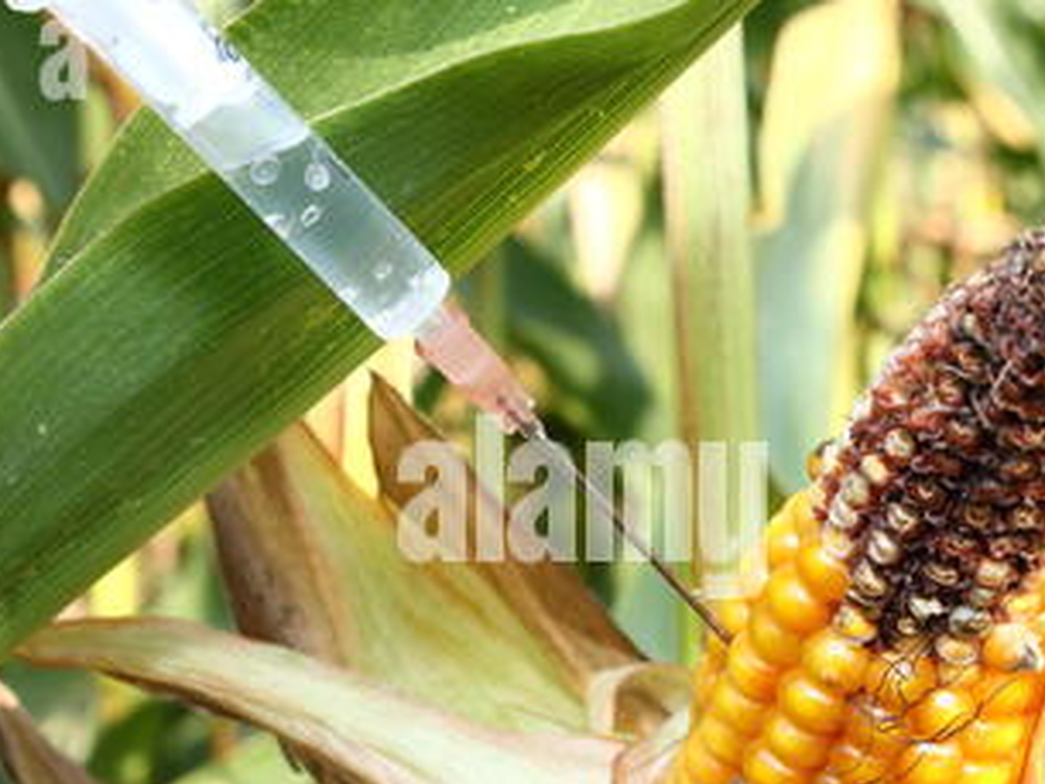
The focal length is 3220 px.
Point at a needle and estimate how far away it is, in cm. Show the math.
Position in the image: (621, 525)
Edges: (525, 422), (731, 641)
Size in the image = √((731 - 525)² + (641 - 422)²) = 301 px
Real size ≈ 3.7 cm
Depth = focal length × real size / size in the image = 3220 × 3.7 / 301 = 39.6 cm
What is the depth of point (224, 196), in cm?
36.4
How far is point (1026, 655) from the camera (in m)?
0.39
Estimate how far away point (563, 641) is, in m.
0.46
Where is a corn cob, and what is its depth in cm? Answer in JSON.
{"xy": [906, 638], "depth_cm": 39.0}
